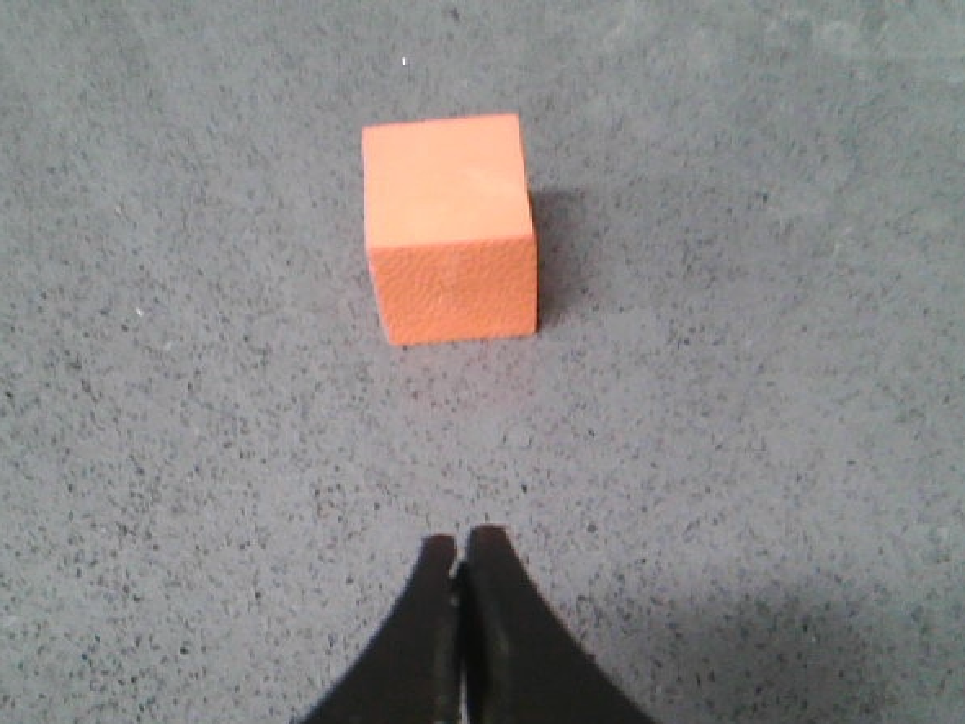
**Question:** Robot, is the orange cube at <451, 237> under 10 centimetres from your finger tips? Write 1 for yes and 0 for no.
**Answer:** 0

